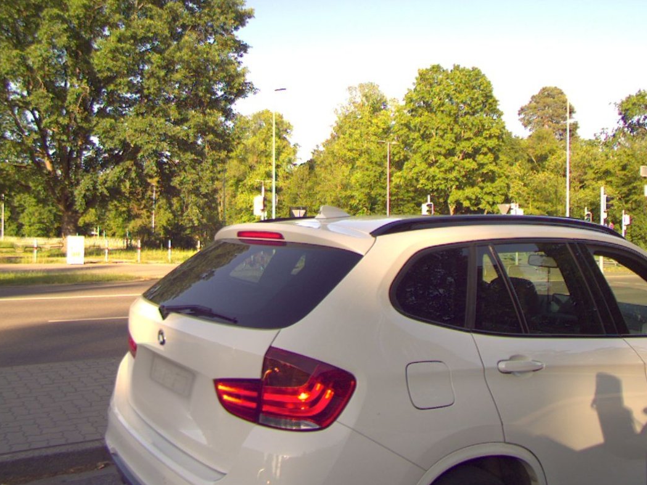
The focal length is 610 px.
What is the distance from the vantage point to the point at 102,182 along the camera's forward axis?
36.8 meters

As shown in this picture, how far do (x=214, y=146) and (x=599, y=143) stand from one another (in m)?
46.9

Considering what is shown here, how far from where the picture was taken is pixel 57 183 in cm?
3349

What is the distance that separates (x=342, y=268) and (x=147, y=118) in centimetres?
2981

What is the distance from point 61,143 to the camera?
33349 mm

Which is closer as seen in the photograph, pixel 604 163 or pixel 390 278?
pixel 390 278

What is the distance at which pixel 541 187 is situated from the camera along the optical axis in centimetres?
7225

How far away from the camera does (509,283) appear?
2.69m

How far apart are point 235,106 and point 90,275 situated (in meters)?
20.5

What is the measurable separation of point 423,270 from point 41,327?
7150mm

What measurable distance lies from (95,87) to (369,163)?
4598cm

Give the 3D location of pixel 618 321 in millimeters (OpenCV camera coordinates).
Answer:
(1590, 410, 3519)

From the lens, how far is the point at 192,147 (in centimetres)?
3632

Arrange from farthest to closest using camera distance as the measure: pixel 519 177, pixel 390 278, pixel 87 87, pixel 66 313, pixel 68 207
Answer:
pixel 519 177 → pixel 68 207 → pixel 87 87 → pixel 66 313 → pixel 390 278

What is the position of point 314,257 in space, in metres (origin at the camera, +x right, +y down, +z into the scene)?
(-0.04, 0.05, 2.19)

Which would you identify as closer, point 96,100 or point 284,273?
point 284,273

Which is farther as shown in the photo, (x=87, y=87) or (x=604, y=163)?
(x=604, y=163)

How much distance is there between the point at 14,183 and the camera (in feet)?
108

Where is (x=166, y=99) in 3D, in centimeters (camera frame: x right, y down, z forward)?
(-955, -839, 3602)

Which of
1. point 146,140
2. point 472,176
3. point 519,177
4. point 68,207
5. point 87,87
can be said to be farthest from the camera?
point 519,177

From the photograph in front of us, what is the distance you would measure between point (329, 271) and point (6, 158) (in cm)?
3706

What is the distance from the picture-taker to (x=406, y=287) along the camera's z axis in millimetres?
2323

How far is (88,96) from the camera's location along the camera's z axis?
31823 mm
